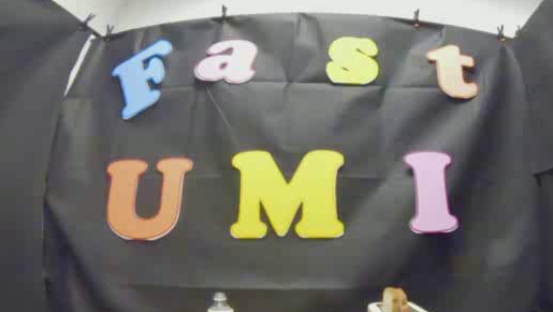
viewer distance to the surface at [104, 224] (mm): 1097
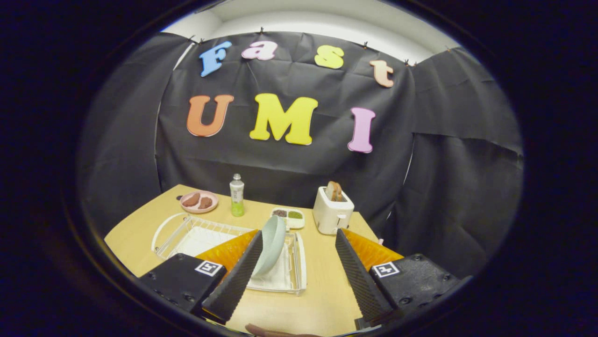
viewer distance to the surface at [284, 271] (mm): 365
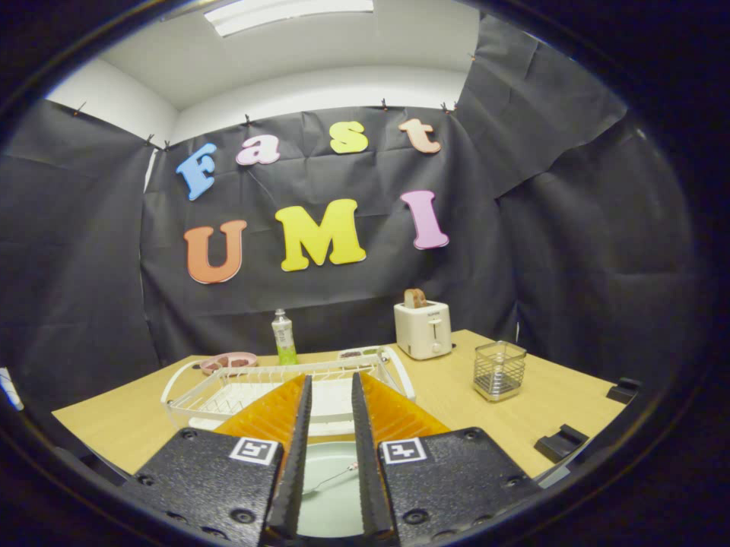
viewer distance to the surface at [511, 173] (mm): 850
